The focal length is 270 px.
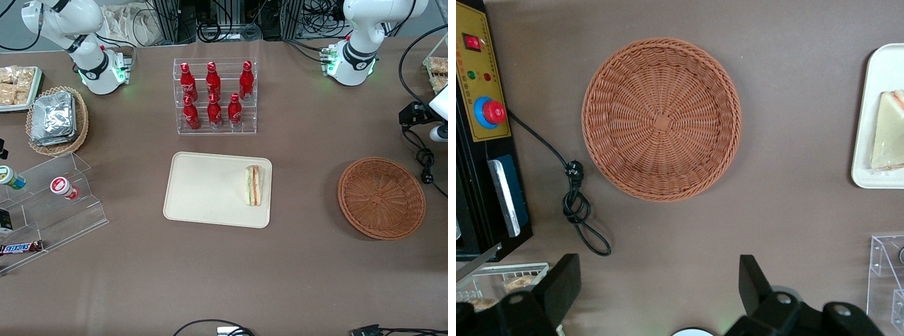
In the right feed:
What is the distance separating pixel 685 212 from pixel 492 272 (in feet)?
1.605

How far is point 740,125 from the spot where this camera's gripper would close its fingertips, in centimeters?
36.2

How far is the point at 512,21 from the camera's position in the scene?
1.706 ft

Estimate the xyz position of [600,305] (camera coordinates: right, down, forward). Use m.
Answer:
(-0.200, 0.332, 0.665)

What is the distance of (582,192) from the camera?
59.5 centimetres

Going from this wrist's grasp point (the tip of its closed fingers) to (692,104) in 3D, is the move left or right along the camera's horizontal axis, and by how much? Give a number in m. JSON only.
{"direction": "right", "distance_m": 0.032}

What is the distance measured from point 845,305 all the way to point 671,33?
0.515 meters

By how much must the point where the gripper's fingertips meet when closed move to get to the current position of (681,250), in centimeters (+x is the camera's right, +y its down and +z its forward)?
(1.2, 12.6, 44.7)

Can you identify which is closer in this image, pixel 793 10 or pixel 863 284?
pixel 793 10

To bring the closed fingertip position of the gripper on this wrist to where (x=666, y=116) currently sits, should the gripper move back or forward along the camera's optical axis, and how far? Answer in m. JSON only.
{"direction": "forward", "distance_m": 0.359}

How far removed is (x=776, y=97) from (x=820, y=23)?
145 millimetres

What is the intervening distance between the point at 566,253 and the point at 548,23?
0.490m

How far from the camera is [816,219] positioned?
570 millimetres

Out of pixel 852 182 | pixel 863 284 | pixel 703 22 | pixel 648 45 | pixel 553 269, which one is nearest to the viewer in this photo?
pixel 553 269

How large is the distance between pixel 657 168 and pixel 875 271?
52.0 centimetres

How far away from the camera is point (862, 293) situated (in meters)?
0.601

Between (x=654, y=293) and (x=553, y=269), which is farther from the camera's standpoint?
(x=654, y=293)

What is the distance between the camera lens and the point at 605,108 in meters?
0.527

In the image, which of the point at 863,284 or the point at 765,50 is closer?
the point at 765,50

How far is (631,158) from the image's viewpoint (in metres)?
0.552

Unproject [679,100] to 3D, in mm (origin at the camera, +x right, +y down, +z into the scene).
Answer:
(-4, -133, 513)

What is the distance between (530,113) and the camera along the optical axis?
22.05 inches

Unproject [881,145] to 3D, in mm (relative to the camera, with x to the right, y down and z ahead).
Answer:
(383, -49, 516)

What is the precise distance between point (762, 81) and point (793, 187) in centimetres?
22.2

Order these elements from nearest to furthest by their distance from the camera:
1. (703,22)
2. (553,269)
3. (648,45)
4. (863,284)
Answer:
(553,269) → (648,45) → (703,22) → (863,284)

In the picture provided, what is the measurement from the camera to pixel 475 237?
486 millimetres

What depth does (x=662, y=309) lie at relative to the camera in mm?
653
